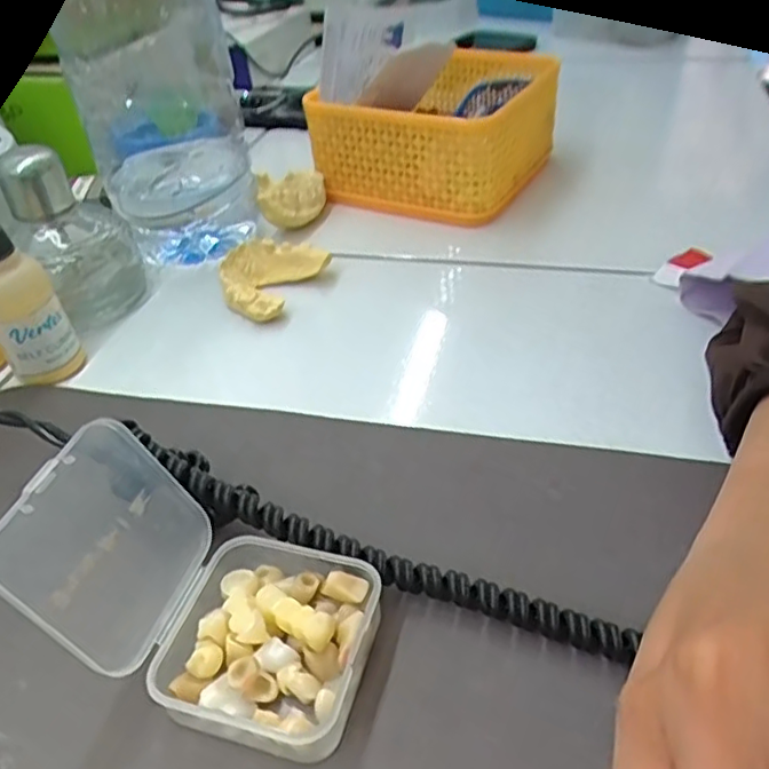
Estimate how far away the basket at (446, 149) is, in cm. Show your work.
Opposite edges: (307, 131), (554, 131)
Real size ≈ 16.4 cm
Size in the image = 554 − 307 = 247 px
Focal length ≈ 680 px
Depth = focal length × real size / size in the image = 680 × 16.4 / 247 = 45.1 cm
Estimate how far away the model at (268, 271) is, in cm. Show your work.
Opposite edges: (219, 266), (327, 265)
Real size ≈ 5.8 cm
Size in the image = √((327 − 219)² + (266 − 265)²) = 108 px
Depth = focal length × real size / size in the image = 680 × 5.8 / 108 = 36.5 cm
